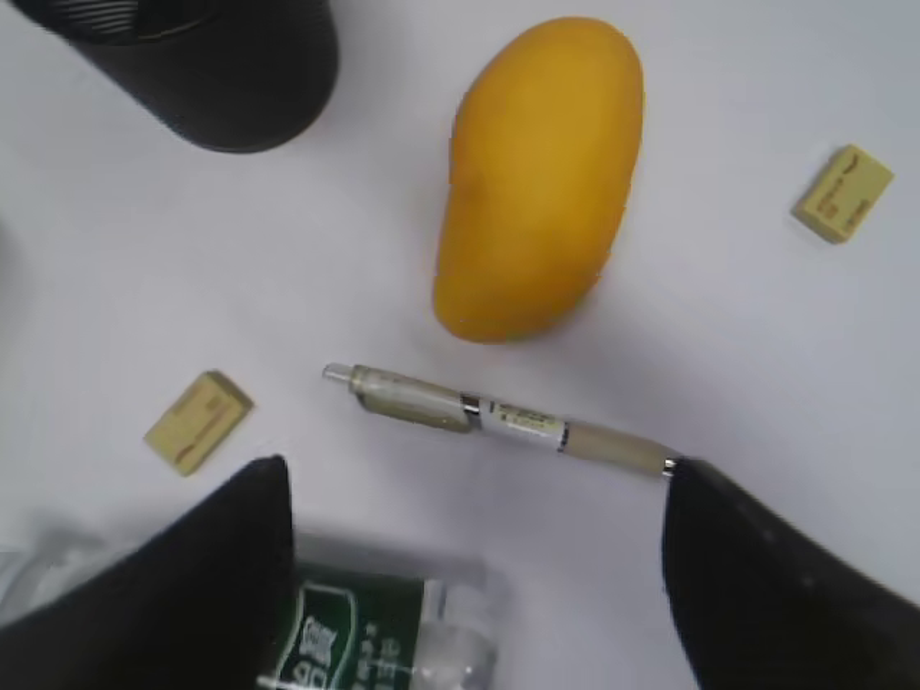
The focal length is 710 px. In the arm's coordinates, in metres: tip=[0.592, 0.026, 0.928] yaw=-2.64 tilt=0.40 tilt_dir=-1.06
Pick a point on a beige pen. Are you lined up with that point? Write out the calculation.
Beige pen: at (496, 417)
Where the gripper would land: (469, 417)
Gap right in the picture ≈ 0.010 m
Gap up in the picture ≈ 0.000 m
Picture right, in the arm's axes = (cos(yaw), sin(yaw)) = (cos(-2.64), sin(-2.64)) = (-0.877, -0.481)
Picture up, in the arm's axes = (-sin(yaw), cos(yaw)) = (0.481, -0.877)
Move = gap right * picture right + gap up * picture up = 0.010 * (-0.877, -0.481) + 0.000 * (0.481, -0.877) = (-0.009, -0.005) m
New position = tip + move = (0.592, 0.026) + (-0.009, -0.005) = (0.583, 0.021) m
Distance to move = sqrt((-0.009)^2 + (-0.005)^2) = 0.010 m
Lined up (within 0.02 m)? 0.010 < 0.02, so yes
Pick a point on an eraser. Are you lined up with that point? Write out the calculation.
Eraser: at (199, 420)
Where the gripper would land: (469, 417)
Gap right in the picture ≈ -0.096 m
Gap up in the picture ≈ -0.001 m
Picture right, in the arm's axes = (cos(yaw), sin(yaw)) = (cos(-2.64), sin(-2.64)) = (-0.877, -0.481)
Picture up, in the arm's axes = (-sin(yaw), cos(yaw)) = (0.481, -0.877)
Move = gap right * picture right + gap up * picture up = -0.096 * (-0.877, -0.481) + (-0.001) * (0.481, -0.877) = (0.084, 0.047) m
New position = tip + move = (0.592, 0.026) + (0.084, 0.047) = (0.676, 0.073) m
Distance to move = sqrt(0.084^2 + 0.047^2) = 0.096 m
Lined up (within 0.02 m)? 0.096 >= 0.02, so no
